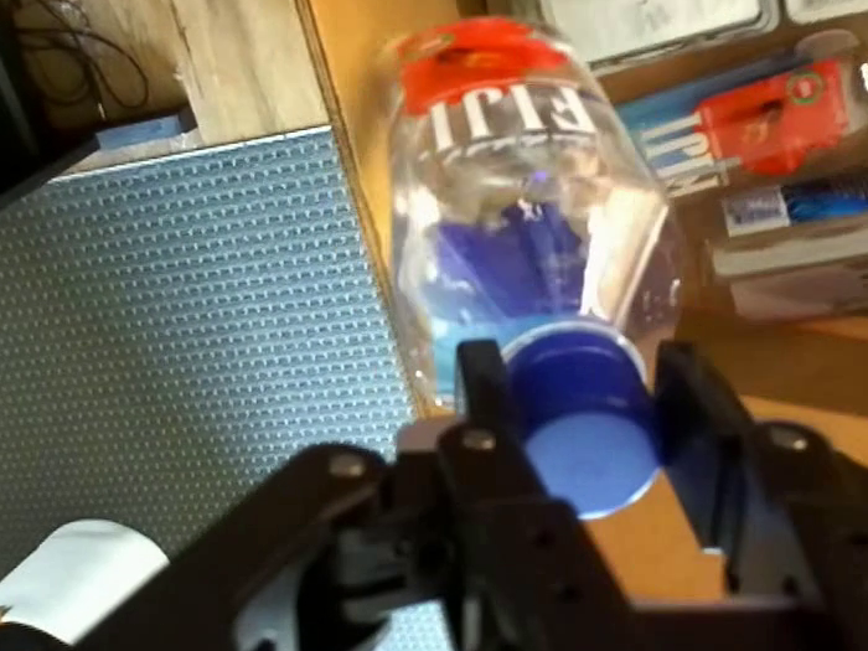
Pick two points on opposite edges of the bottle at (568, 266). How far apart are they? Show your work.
Actual span ≈ 6.8 cm
Endpoints: (391, 270), (672, 264)
Span in pixels = √((672 - 391)² + (270 - 264)²) = 281 px
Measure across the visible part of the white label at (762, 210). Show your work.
Actual span ≈ 3.0 cm
Endpoints: (724, 217), (786, 206)
Span in pixels = √((786 - 724)² + (217 - 206)²) = 63 px
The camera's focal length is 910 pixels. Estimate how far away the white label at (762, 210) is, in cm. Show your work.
Depth = focal length × actual span / span in pixels = 910 × 3.0 / 63 = 43.3 cm
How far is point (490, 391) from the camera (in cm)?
14.6
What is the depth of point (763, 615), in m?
0.096
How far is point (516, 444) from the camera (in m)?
0.128
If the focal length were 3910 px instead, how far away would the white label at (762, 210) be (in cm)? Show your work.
Depth = focal length × actual span / span in pixels = 3910 × 3.0 / 63 = 186.2 cm
